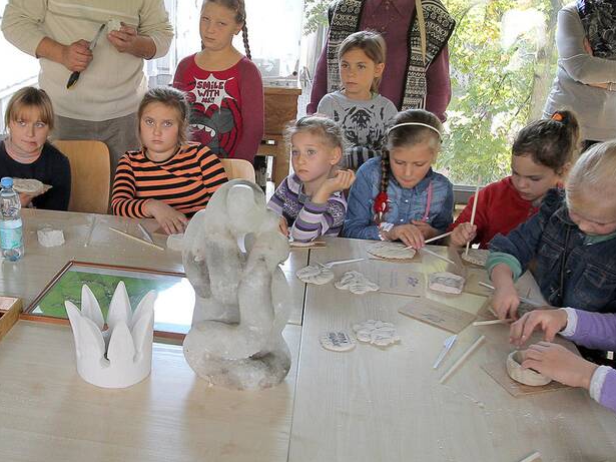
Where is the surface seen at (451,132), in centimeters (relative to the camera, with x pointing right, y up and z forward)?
(107, 75, 511)

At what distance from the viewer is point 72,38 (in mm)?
2980

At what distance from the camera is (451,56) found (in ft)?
16.0

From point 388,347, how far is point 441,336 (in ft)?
0.57

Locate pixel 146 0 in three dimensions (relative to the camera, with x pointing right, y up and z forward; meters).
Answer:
(-0.80, 1.15, 3.10)

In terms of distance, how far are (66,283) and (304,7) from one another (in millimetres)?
3542

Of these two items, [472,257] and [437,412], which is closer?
[437,412]

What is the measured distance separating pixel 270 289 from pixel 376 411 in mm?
346

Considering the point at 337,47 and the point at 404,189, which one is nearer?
the point at 404,189

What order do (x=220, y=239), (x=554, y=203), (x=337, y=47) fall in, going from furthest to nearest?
1. (x=337, y=47)
2. (x=554, y=203)
3. (x=220, y=239)

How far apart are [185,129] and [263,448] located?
166 cm

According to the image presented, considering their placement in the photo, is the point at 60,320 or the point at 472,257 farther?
the point at 472,257

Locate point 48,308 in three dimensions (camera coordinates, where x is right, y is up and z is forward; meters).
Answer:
(-0.71, -0.21, 1.70)

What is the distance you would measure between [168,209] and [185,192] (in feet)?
0.91

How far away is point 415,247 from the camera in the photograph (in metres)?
2.33

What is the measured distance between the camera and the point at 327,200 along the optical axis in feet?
8.00

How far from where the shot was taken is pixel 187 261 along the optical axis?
1448 millimetres

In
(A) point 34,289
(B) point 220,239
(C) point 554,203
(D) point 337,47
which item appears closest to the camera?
(B) point 220,239

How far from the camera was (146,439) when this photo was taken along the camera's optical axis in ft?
4.19

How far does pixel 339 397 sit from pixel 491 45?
397cm

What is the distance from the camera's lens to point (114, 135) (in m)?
3.19

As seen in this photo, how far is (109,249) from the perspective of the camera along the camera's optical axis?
211 cm

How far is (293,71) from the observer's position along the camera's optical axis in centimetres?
472
